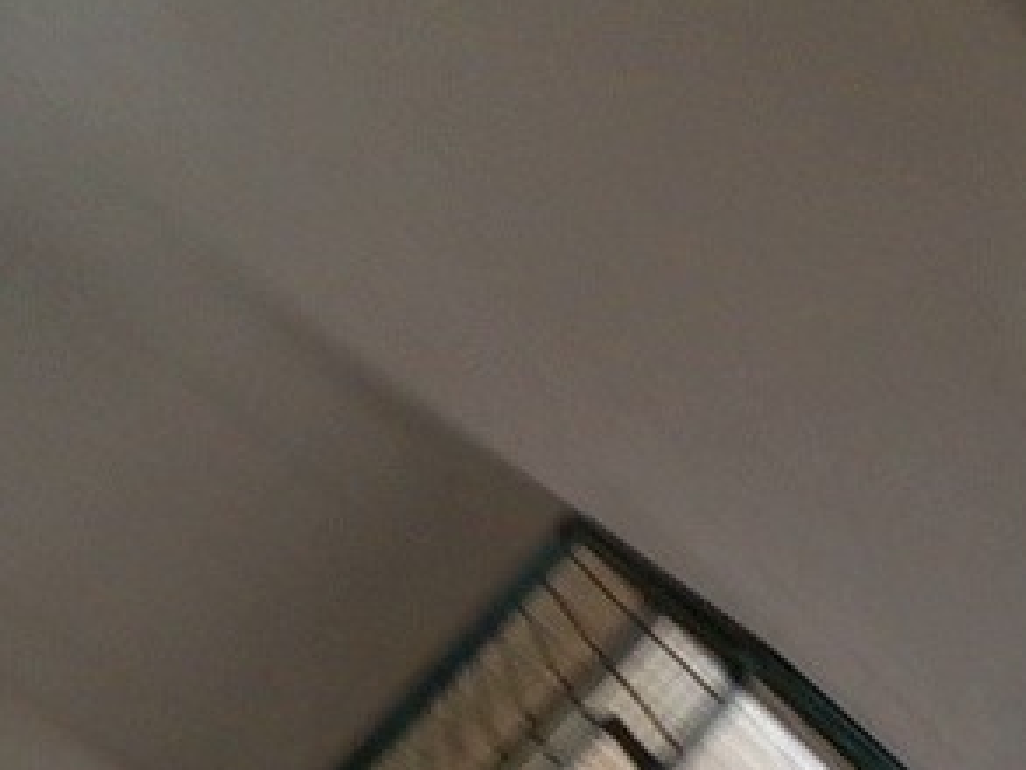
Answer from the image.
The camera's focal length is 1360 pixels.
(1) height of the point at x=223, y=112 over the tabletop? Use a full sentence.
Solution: Relative to the tabletop, the height of the point at x=223, y=112 is 0mm.
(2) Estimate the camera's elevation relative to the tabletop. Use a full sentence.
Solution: The camera is 502mm above the tabletop.
